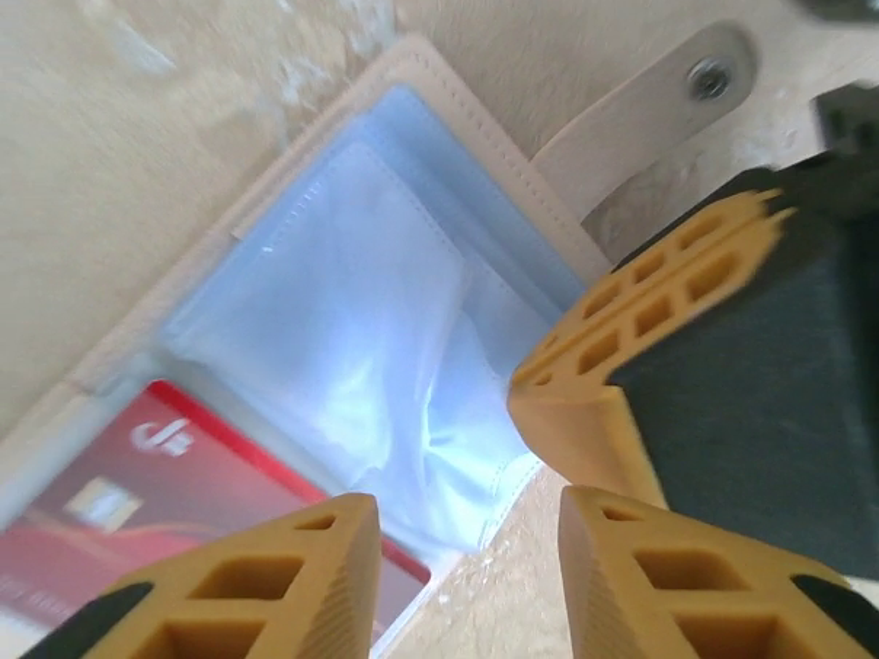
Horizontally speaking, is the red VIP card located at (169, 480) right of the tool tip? nope
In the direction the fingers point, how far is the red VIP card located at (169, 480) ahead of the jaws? 2.6 centimetres
